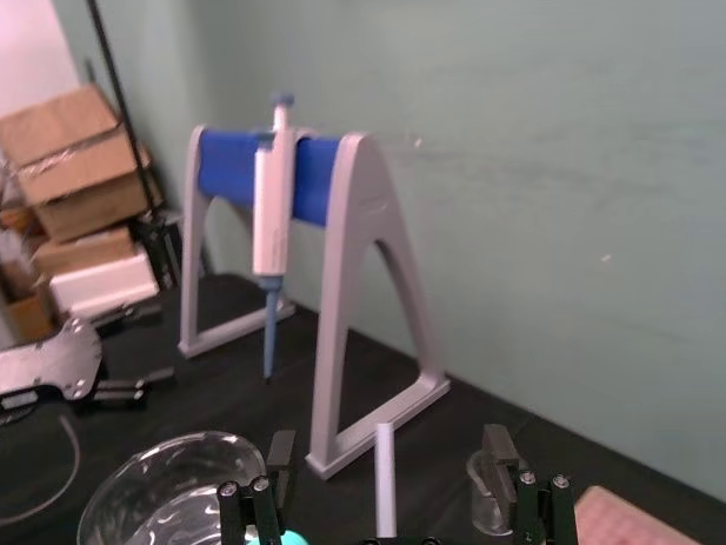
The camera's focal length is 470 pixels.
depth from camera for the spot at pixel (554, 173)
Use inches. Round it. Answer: About 24 inches
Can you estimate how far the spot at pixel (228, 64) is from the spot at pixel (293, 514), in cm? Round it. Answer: About 107 centimetres
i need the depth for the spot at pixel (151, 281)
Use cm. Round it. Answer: About 165 centimetres
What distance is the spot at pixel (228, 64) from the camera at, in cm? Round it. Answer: About 113 centimetres
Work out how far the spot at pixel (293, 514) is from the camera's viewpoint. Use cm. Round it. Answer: About 36 centimetres
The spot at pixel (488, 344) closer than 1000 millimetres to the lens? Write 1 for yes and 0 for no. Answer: 1
